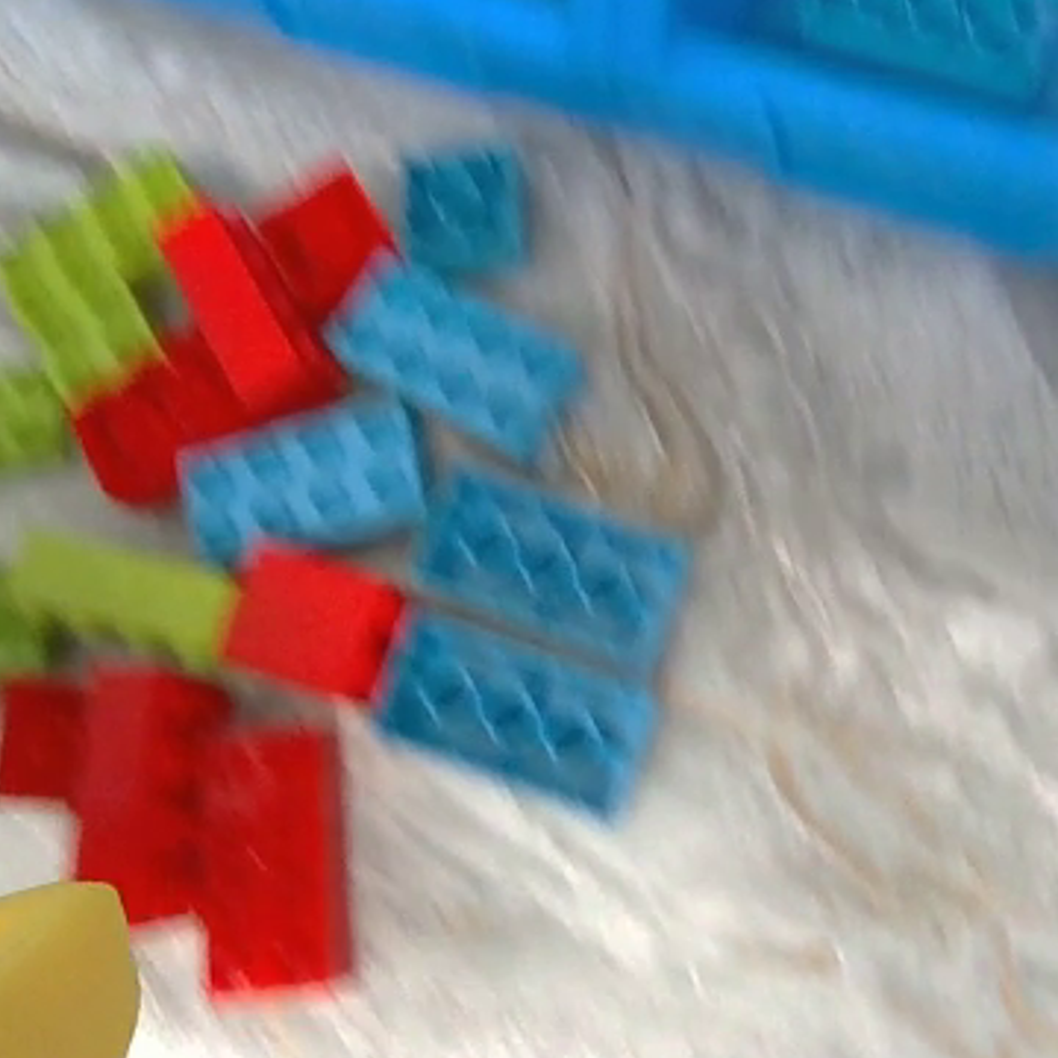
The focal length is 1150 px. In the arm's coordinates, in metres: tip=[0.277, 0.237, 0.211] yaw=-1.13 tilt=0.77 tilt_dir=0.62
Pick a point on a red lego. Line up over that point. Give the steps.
Red lego: pixel (315, 624)
Going straight down, the gripper lands at: (754, 880)
Offset right in the image ≈ -0.100 m
Offset up in the image ≈ 0.062 m
Image right, in the arm's axes = (cos(yaw), sin(yaw)) = (cos(-1.13), sin(-1.13)) = (0.427, -0.904)
Image up, in the arm's axes = (-sin(yaw), cos(yaw)) = (0.904, 0.427)
Move = offset right × image right + offset up × image up = -0.100 × (0.427, -0.904) + 0.062 × (0.904, 0.427) = (0.013, 0.117) m
Goal = tip + move = (0.277, 0.237) + (0.013, 0.117) = (0.290, 0.354) m
Length of the move = √(0.013² + 0.117²) = 0.118 m
Already lined up (within 0.02 m)? 0.118 ≥ 0.02, so no
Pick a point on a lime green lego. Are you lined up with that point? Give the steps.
Lime green lego: pixel (86, 586)
Going straight down, the gripper lands at: (754, 880)
Offset right in the image ≈ -0.164 m
Offset up in the image ≈ 0.075 m
Image right, in the arm's axes = (cos(yaw), sin(yaw)) = (cos(-1.13), sin(-1.13)) = (0.427, -0.904)
Image up, in the arm's axes = (-sin(yaw), cos(yaw)) = (0.904, 0.427)
Move = offset right × image right + offset up × image up = -0.164 × (0.427, -0.904) + 0.075 × (0.904, 0.427) = (-0.002, 0.180) m
Goal = tip + move = (0.277, 0.237) + (-0.002, 0.180) = (0.275, 0.417) m
Length of the move = √((-0.002)² + 0.180²) = 0.180 m
Lined up (within 0.02 m)? 0.180 ≥ 0.02, so no
